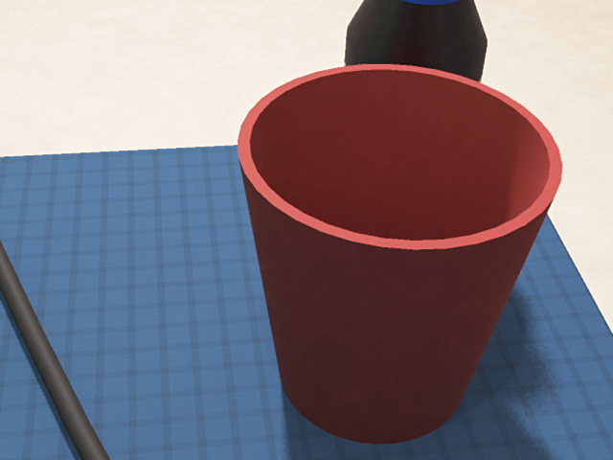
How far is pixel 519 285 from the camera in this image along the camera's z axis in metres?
0.320

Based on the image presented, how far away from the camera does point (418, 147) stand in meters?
0.275

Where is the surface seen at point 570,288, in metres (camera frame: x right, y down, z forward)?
(0.088, 0.020, 0.319)

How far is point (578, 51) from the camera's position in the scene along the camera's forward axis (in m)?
2.203

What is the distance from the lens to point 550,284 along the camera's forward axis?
1.051 feet

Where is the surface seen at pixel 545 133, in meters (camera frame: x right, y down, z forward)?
(0.061, -0.024, 0.243)

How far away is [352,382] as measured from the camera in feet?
0.807

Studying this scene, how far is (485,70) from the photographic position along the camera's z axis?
2118 mm

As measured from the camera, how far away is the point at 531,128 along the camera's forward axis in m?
0.246

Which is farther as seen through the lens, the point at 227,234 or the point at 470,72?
the point at 227,234

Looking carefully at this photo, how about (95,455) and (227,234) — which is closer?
(95,455)

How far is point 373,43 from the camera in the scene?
0.291 m

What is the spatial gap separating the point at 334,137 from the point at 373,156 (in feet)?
0.046

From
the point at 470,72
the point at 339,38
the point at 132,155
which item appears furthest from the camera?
the point at 339,38

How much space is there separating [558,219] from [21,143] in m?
1.015

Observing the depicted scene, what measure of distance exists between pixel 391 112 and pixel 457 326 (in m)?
0.070

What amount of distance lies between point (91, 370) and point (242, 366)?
0.045m
